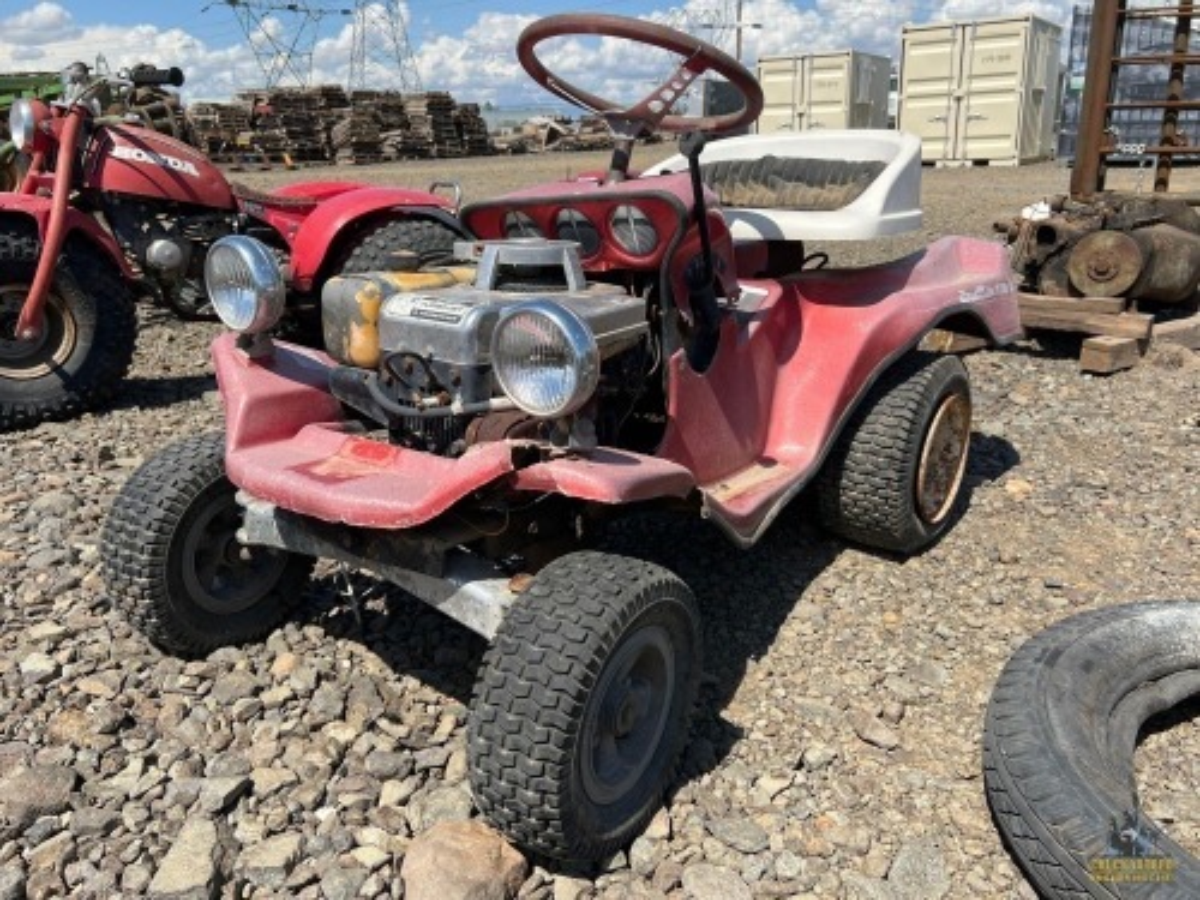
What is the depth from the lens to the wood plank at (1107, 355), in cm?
562.1
